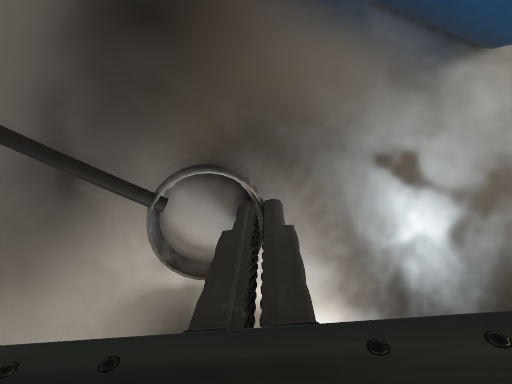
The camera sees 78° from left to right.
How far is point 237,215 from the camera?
18.4 centimetres

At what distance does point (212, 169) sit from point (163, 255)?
0.070 m

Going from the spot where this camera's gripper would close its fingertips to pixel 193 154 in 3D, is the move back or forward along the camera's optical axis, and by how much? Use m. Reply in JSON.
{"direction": "forward", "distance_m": 0.041}

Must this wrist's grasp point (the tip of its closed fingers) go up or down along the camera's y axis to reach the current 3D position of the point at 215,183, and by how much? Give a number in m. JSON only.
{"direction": "up", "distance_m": 0.022}

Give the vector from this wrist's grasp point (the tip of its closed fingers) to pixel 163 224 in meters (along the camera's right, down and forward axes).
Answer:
(-0.067, 0.005, 0.006)

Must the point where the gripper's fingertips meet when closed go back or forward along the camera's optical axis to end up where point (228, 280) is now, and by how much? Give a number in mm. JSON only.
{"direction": "back", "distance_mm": 92}

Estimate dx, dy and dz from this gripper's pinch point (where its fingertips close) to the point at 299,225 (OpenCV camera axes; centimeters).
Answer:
(3.3, 1.1, 5.6)

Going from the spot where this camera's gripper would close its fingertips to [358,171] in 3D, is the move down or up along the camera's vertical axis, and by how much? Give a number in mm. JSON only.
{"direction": "up", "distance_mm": 33}

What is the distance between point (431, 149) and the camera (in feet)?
0.802

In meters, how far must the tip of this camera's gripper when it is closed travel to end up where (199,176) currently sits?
0.049

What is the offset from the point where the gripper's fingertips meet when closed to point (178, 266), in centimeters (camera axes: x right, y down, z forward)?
(-5.7, 3.4, 0.7)

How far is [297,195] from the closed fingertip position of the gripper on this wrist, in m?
0.059

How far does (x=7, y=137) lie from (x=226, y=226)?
0.135 metres

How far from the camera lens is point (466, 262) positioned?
27.1cm

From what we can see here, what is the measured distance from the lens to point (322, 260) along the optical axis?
273 millimetres

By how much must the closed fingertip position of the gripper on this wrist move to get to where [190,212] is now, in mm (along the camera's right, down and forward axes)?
(-49, -3, 7)

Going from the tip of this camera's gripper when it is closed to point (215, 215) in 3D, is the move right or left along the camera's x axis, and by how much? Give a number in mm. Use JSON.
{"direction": "left", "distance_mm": 32}

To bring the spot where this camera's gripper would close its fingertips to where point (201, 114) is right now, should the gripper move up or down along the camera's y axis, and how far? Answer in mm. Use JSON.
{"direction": "up", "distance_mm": 76}

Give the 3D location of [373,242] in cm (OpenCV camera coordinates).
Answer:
(10.0, 4.3, 26.7)

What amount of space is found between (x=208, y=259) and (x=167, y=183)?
0.067m
